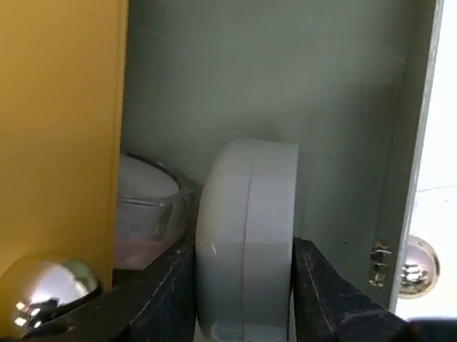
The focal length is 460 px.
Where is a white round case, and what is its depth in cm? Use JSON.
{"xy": [246, 234], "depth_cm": 12.9}
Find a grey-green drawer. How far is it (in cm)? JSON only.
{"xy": [283, 32], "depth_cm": 20.5}
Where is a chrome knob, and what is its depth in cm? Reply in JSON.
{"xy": [46, 291], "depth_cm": 9.9}
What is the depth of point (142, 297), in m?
0.093
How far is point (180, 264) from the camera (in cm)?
11.8
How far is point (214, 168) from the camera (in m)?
0.144
